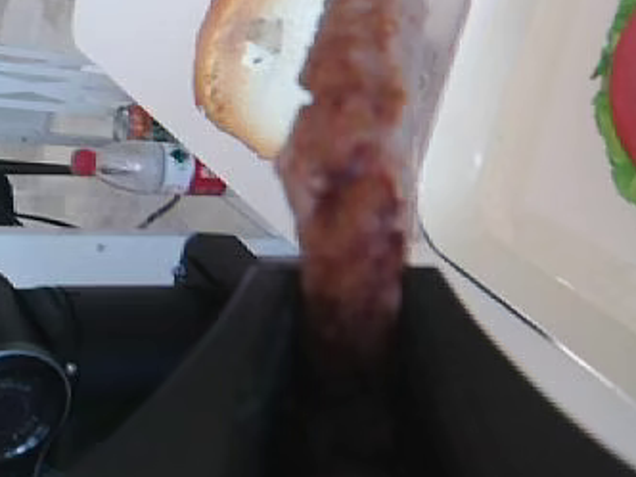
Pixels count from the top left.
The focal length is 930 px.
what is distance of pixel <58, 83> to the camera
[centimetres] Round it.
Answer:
133 centimetres.
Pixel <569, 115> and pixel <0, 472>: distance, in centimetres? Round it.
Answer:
31 centimetres.
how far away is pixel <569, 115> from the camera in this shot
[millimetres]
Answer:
345 millimetres.
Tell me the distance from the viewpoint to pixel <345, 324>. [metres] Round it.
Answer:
0.11 metres.
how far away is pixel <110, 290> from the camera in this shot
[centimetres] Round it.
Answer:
52 centimetres.
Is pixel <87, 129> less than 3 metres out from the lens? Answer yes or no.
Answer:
Yes.
